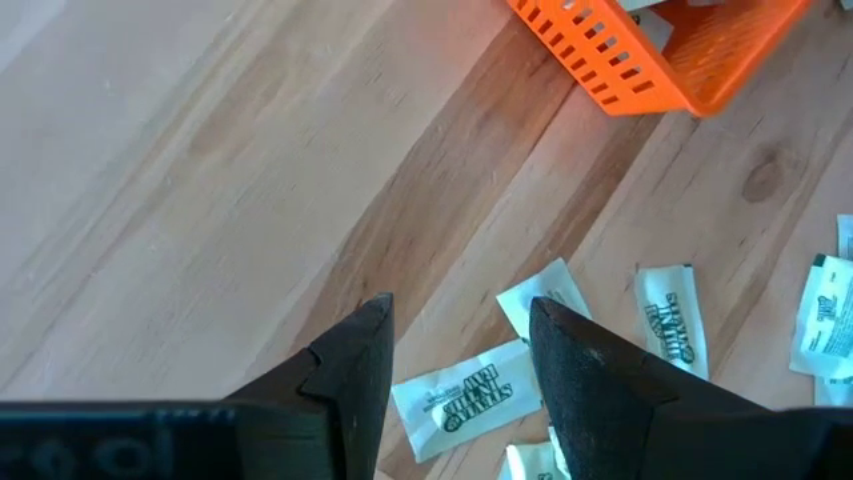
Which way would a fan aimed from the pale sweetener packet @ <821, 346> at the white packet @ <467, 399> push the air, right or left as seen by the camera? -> Left.
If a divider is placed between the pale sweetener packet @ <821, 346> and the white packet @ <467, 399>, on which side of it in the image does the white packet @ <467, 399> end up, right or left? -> Left.
